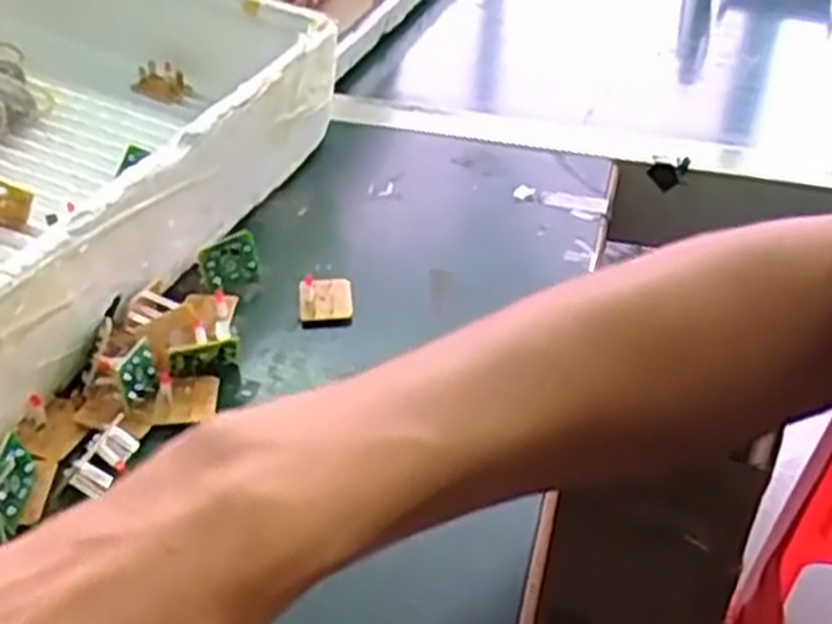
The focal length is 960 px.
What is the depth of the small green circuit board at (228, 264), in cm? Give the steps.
Opposite edges: (235, 232), (234, 292)
Real size ≈ 2.9 cm
Apparent size = √((235 - 234)² + (292 - 232)²) = 60 px
Depth = focal length · real size / apparent size = 960 · 2.9 / 60 = 46.4 cm
